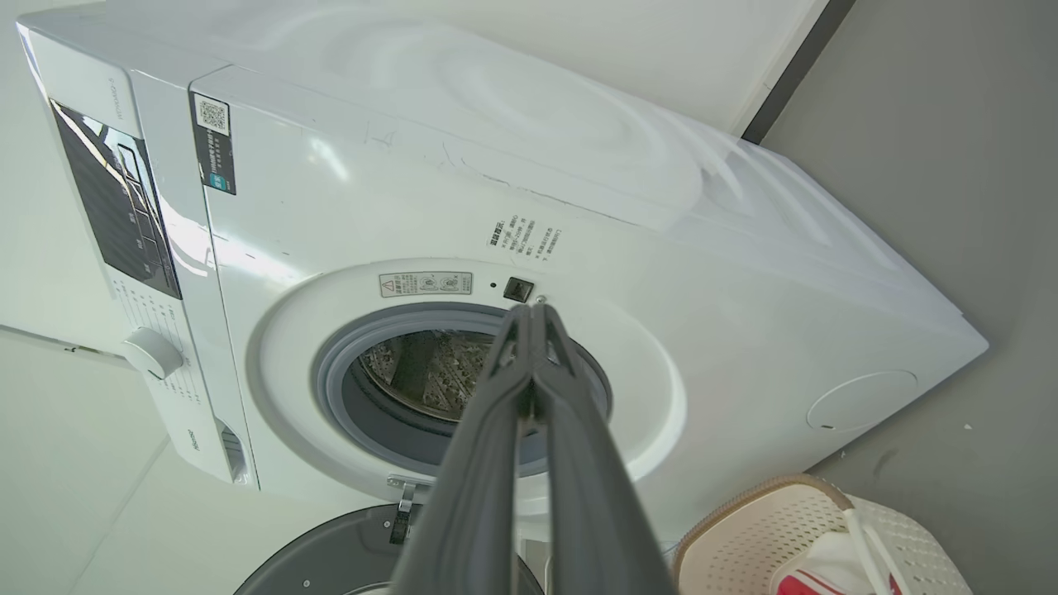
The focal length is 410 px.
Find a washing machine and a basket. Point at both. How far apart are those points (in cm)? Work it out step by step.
Washing machine: at (358, 180), depth ≈ 27.9 cm
Basket: at (765, 527), depth ≈ 50.4 cm
Offset in the image plane ≈ 56.2 cm
Depth offset = 50.4 − 27.9 = 22.5 cm
Distance = √(offset in the image plane² + depth offset²) = √(56.2² + 22.5²) = 60.5 cm
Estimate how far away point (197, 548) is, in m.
1.156
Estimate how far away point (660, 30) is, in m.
0.728
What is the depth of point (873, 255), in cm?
46.8
